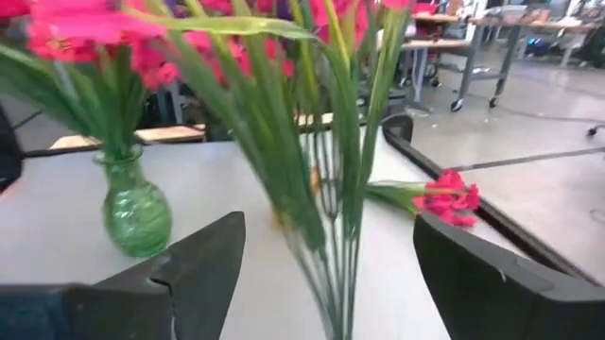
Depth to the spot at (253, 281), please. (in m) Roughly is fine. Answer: 0.35 m
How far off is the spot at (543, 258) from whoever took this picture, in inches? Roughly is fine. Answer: 15 in
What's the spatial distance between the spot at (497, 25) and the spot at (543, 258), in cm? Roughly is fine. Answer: 367 cm
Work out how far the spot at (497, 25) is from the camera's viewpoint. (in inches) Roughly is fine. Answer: 125 in
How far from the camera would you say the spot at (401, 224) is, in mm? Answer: 439 mm
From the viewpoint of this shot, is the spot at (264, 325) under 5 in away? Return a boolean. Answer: false
